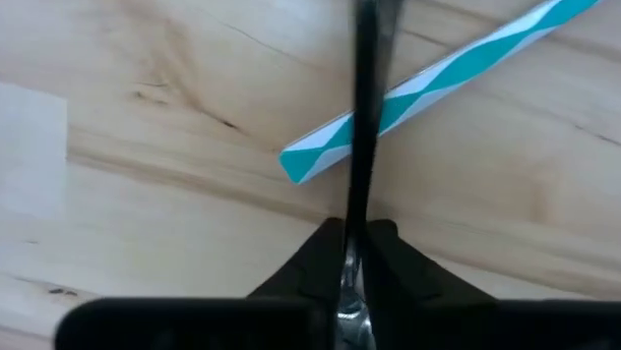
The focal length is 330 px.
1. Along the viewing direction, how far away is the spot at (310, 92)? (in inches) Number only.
3.1
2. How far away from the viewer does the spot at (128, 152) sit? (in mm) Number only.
82
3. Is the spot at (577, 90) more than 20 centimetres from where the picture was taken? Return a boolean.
false
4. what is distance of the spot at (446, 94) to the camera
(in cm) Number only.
7.4
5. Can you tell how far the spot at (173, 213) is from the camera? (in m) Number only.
0.089
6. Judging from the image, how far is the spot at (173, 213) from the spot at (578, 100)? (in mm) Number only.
108
